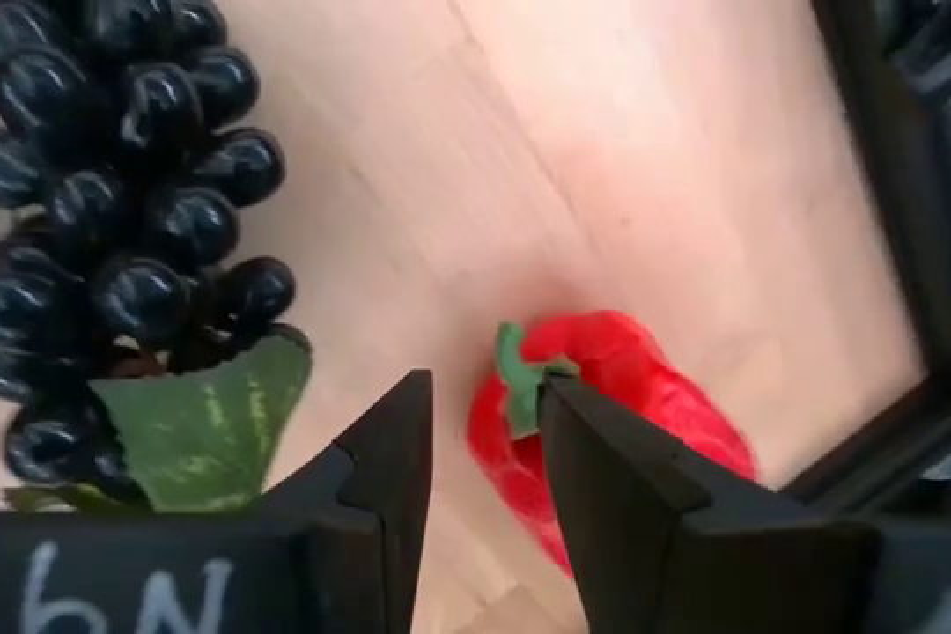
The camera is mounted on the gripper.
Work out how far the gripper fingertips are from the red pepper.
~60 millimetres.
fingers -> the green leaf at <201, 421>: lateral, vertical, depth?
Left: 55 millimetres, down: 2 millimetres and back: 0 millimetres.
